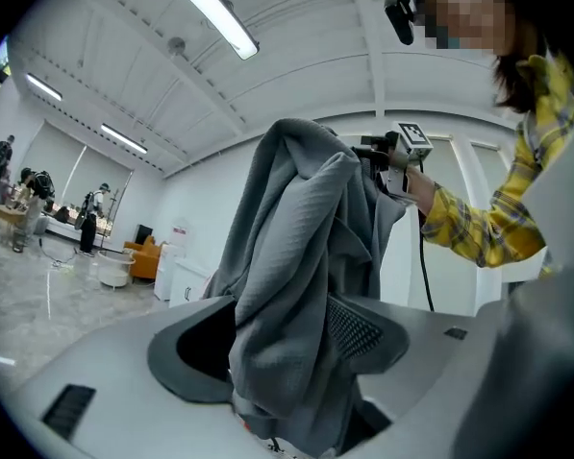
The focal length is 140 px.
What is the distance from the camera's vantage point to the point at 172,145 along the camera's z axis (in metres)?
2.45

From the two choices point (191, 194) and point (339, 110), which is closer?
point (339, 110)

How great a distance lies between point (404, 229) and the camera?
0.98 metres

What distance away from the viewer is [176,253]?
1.89 meters

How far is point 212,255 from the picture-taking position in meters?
1.75

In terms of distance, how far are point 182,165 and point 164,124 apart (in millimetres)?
1268

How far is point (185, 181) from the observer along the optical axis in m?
2.91

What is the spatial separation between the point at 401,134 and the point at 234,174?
2.22 m

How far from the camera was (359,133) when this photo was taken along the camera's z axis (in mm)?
1360

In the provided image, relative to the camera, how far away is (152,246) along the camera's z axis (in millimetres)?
2530

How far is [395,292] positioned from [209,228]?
223.8 centimetres

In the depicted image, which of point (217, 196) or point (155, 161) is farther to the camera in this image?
point (155, 161)

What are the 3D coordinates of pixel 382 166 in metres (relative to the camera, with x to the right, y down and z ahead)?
(0.172, -0.113, 0.223)

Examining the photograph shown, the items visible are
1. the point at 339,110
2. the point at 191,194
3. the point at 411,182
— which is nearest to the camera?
the point at 411,182

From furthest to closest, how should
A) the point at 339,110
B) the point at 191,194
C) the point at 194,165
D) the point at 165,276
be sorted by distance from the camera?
the point at 194,165 → the point at 191,194 → the point at 165,276 → the point at 339,110

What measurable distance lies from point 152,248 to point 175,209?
0.99 metres

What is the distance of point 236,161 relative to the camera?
214.2 centimetres

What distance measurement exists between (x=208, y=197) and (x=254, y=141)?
1.19 metres

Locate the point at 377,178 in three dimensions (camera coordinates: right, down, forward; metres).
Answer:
(0.160, -0.090, 0.225)

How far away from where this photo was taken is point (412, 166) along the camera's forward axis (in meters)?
0.20

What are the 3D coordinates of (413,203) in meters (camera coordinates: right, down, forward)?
(0.222, -0.045, 0.205)

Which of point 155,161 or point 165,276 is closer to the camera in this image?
point 165,276

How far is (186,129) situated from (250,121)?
4.423ft
